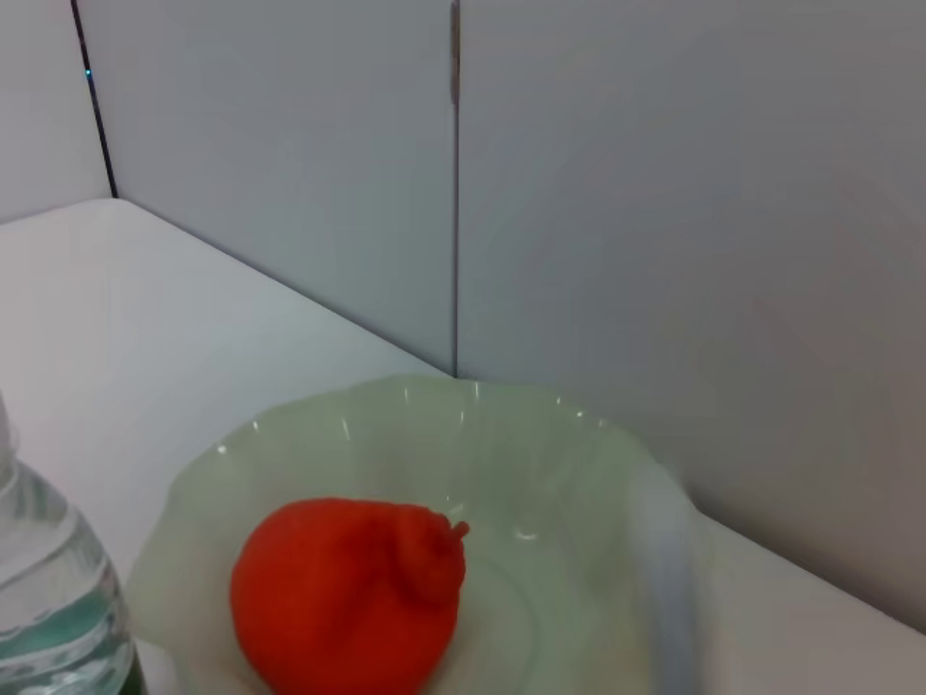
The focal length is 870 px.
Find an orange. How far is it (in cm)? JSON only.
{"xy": [346, 595], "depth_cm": 31.7}
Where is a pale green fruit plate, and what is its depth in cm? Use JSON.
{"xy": [563, 448], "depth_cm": 40.9}
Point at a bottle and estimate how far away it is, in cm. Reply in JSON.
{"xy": [44, 595], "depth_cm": 22.3}
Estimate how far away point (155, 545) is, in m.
0.34
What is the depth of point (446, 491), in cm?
42.8
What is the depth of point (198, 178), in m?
0.66
